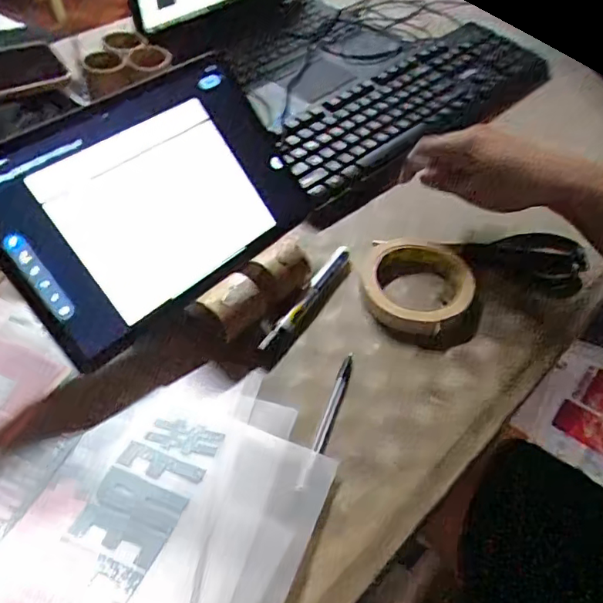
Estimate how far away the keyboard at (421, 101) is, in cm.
62.9
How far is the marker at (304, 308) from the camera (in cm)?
47.2
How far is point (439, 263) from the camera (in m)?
0.476
